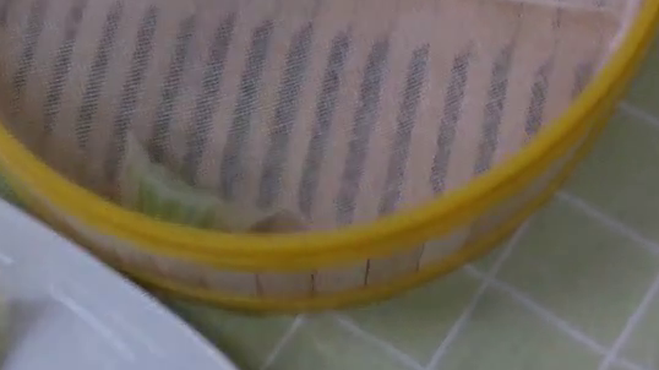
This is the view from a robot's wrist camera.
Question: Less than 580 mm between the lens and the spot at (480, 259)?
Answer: yes

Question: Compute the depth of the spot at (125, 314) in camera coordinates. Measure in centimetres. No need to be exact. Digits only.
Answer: 38

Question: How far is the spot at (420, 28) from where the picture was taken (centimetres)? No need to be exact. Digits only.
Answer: 40

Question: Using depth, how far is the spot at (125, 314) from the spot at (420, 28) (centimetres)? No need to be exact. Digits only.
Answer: 14

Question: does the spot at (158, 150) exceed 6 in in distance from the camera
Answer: yes

